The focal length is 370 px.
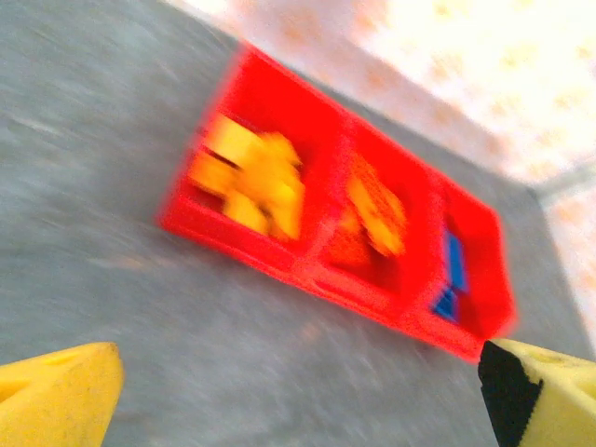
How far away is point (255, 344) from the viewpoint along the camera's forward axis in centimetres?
30.3

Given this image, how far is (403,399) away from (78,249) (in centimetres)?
32.1

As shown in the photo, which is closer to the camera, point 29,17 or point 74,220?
point 74,220

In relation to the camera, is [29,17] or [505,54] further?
[505,54]

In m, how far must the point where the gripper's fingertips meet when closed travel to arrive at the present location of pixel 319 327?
0.258

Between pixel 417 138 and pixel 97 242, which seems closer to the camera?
pixel 97 242

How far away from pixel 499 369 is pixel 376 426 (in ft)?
0.959

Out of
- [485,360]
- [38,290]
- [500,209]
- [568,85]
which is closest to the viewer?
[485,360]

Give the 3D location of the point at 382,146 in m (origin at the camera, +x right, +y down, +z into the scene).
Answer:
(0.095, -0.083, 0.391)

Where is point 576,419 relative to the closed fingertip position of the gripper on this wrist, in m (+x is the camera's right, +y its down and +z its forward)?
(0.046, -0.002, -0.033)

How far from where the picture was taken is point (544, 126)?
627 millimetres

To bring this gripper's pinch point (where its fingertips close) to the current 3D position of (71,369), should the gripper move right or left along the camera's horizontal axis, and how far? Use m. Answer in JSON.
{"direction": "left", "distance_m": 0.049}

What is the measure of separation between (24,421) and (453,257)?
450 millimetres

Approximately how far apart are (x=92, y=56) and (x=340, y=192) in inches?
10.17

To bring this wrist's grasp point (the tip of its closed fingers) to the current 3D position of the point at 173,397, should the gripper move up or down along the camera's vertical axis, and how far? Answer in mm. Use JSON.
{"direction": "down", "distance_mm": 87}

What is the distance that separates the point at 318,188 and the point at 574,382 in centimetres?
26.6

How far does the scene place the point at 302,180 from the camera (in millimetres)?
364

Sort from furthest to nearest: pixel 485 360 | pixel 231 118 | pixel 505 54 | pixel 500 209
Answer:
pixel 500 209 → pixel 505 54 → pixel 231 118 → pixel 485 360

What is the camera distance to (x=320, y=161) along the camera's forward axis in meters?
0.349

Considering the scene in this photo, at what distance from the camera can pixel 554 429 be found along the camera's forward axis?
0.216 feet

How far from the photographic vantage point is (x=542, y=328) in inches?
21.75

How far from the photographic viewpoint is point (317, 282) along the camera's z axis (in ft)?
1.030

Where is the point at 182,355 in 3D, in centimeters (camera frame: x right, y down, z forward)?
(-8.2, 9.7, 27.0)

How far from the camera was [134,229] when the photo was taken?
0.289 meters

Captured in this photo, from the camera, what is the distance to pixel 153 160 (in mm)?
322

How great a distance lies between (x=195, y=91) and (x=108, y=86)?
8.4cm

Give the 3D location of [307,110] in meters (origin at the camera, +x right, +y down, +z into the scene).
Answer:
(0.014, -0.115, 0.369)
